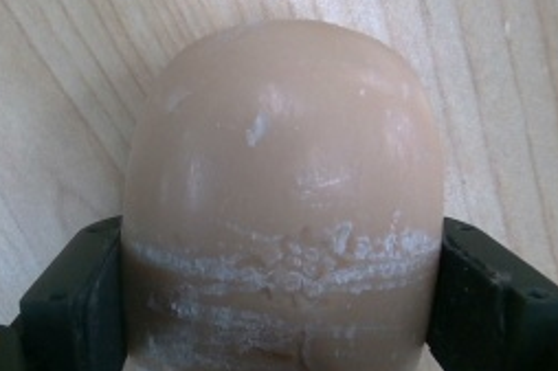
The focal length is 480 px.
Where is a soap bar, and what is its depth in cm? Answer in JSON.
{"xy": [282, 207], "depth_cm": 6.9}
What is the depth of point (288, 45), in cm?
7.1
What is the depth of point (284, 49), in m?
0.070
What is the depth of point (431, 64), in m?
0.095
